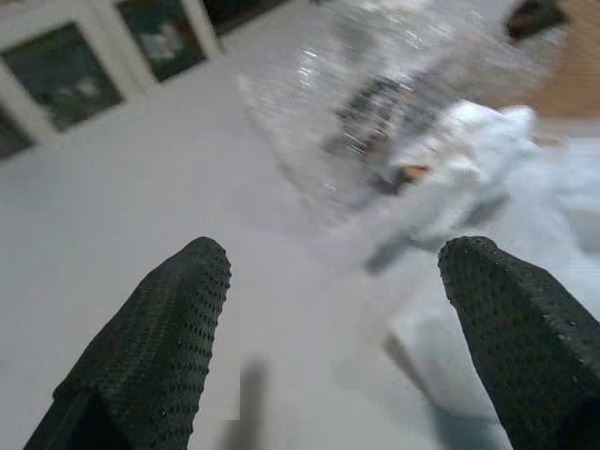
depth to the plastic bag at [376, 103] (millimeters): 222
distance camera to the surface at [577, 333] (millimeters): 61
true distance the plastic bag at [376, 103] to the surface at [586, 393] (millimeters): 190
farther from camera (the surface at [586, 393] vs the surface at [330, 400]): surface at [330, 400]
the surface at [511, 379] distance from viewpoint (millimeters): 73
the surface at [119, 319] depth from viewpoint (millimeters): 69
